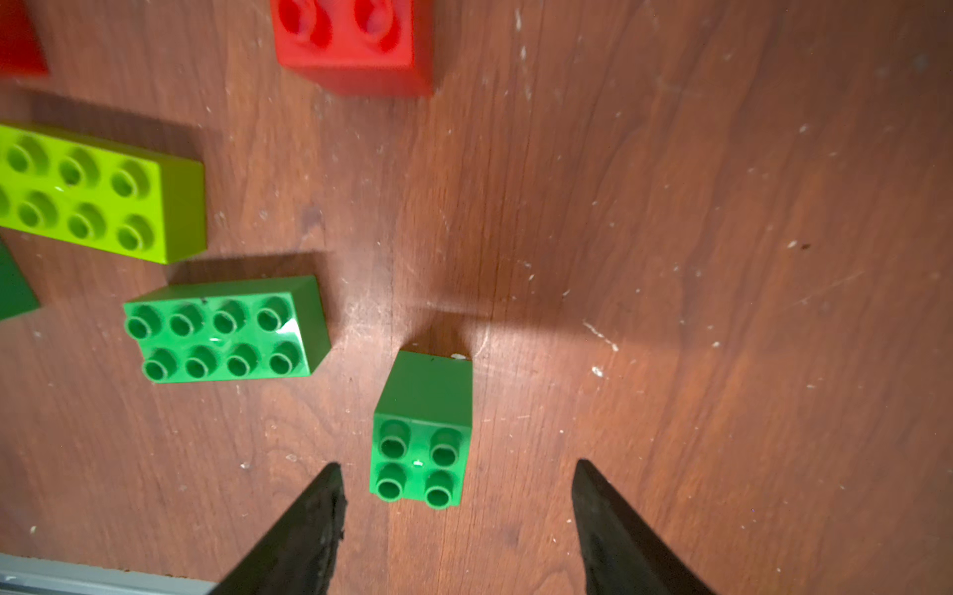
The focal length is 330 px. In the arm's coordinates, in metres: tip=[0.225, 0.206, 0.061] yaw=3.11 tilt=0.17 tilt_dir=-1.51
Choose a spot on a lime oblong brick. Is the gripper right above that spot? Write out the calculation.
Lime oblong brick: at (98, 189)
Spot straight below the gripper: (463, 452)
Gap right in the image ≈ -0.117 m
Gap up in the image ≈ 0.074 m
Image right, in the arm's axes = (cos(yaw), sin(yaw)) = (cos(3.11), sin(3.11)) = (-1.000, 0.032)
Image up, in the arm's axes = (-sin(yaw), cos(yaw)) = (-0.032, -1.000)
Move = gap right × image right + gap up × image up = -0.117 × (-1.000, 0.032) + 0.074 × (-0.032, -1.000) = (0.115, -0.078) m
Goal = tip + move = (0.225, 0.206) + (0.115, -0.078) = (0.340, 0.128) m
Distance to move = √(0.115² + (-0.078)²) = 0.139 m
Lined up (within 0.02 m)? 0.139 ≥ 0.02, so no
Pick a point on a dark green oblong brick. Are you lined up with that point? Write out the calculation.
Dark green oblong brick: at (227, 330)
Spot straight below the gripper: (463, 452)
Gap right in the image ≈ -0.084 m
Gap up in the image ≈ 0.029 m
Image right, in the arm's axes = (cos(yaw), sin(yaw)) = (cos(3.11), sin(3.11)) = (-1.000, 0.032)
Image up, in the arm's axes = (-sin(yaw), cos(yaw)) = (-0.032, -1.000)
Move = gap right × image right + gap up × image up = -0.084 × (-1.000, 0.032) + 0.029 × (-0.032, -1.000) = (0.083, -0.032) m
Goal = tip + move = (0.225, 0.206) + (0.083, -0.032) = (0.308, 0.174) m
Distance to move = √(0.083² + (-0.032)²) = 0.089 m
Lined up (within 0.02 m)? 0.089 ≥ 0.02, so no
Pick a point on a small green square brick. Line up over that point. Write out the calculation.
Small green square brick: at (423, 427)
Spot straight below the gripper: (463, 452)
Gap right in the image ≈ -0.013 m
Gap up in the image ≈ 0.007 m
Image right, in the arm's axes = (cos(yaw), sin(yaw)) = (cos(3.11), sin(3.11)) = (-1.000, 0.032)
Image up, in the arm's axes = (-sin(yaw), cos(yaw)) = (-0.032, -1.000)
Move = gap right × image right + gap up × image up = -0.013 × (-1.000, 0.032) + 0.007 × (-0.032, -1.000) = (0.013, -0.007) m
Goal = tip + move = (0.225, 0.206) + (0.013, -0.007) = (0.238, 0.199) m
Distance to move = √(0.013² + (-0.007)²) = 0.015 m
Lined up before the move (within 0.02 m)? 0.015 < 0.02, so yes
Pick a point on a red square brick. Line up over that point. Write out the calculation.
Red square brick: at (356, 45)
Spot straight below the gripper: (463, 452)
Gap right in the image ≈ -0.025 m
Gap up in the image ≈ 0.104 m
Image right, in the arm's axes = (cos(yaw), sin(yaw)) = (cos(3.11), sin(3.11)) = (-1.000, 0.032)
Image up, in the arm's axes = (-sin(yaw), cos(yaw)) = (-0.032, -1.000)
Move = gap right × image right + gap up × image up = -0.025 × (-1.000, 0.032) + 0.104 × (-0.032, -1.000) = (0.022, -0.105) m
Goal = tip + move = (0.225, 0.206) + (0.022, -0.105) = (0.247, 0.101) m
Distance to move = √(0.022² + (-0.105)²) = 0.107 m
Lined up before the move (within 0.02 m)? 0.107 ≥ 0.02, so no
